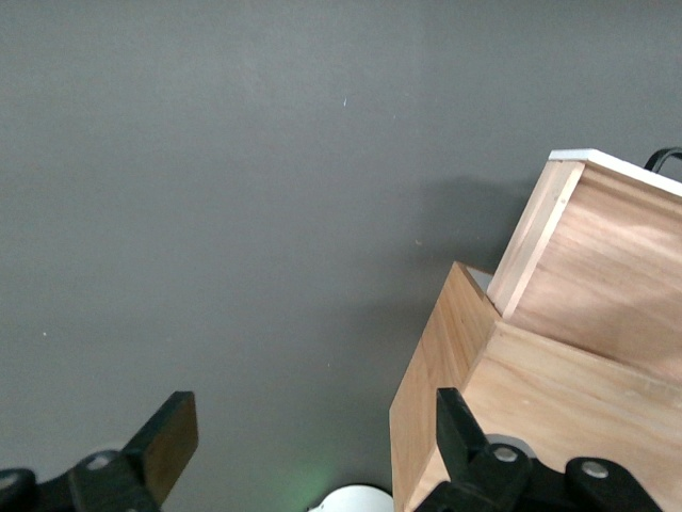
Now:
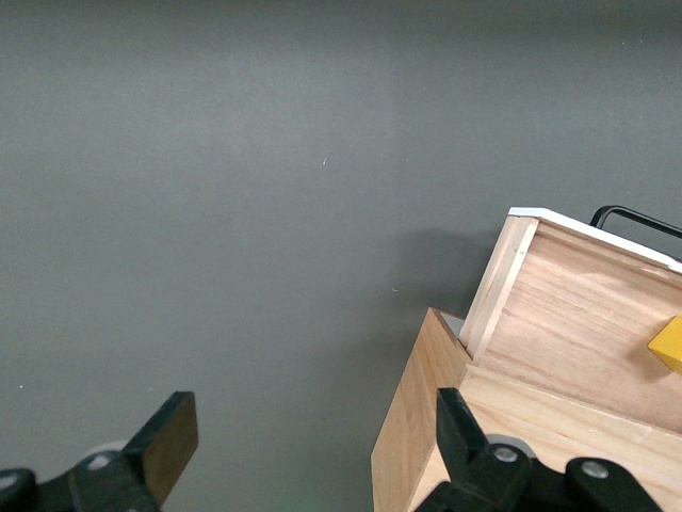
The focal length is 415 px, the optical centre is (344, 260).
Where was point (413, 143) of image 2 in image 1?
[444, 80]
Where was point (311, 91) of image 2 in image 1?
[331, 20]
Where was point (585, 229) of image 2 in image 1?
[639, 174]
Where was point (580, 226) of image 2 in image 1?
[633, 170]
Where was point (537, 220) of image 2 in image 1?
[583, 164]
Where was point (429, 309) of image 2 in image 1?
[455, 264]
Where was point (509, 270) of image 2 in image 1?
[548, 220]
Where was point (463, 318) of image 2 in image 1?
[491, 273]
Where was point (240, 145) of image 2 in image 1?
[254, 84]
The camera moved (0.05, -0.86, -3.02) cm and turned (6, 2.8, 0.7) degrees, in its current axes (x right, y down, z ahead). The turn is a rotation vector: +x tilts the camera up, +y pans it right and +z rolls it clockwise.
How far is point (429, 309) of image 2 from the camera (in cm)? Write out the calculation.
Same point in image 1: (455, 264)
Lens distortion: small
With the camera's turn undone = (455, 264) rotated by (-6, -2.8, -0.7) degrees = (434, 306)
Parallax in x = 434 - 429 = 5 px, too small to triangulate
Depth by eye ~ 59.2 cm
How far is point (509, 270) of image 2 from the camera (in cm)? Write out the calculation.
Same point in image 1: (548, 220)
Lens distortion: small
With the camera's turn undone = (548, 220) rotated by (-6, -2.8, -0.7) degrees = (522, 262)
Parallax in x = 522 - 509 = 13 px
Pixels from centre = 522 - 344 = 178 px
Depth = (focal length * move right - pixels from centre * move ahead) / parallax = (415 * 0.05 - 178 * (-3.02)) / 13 = (20.75 - (-537.56)) / 13 = 558.31 / 13 = 42.9 cm
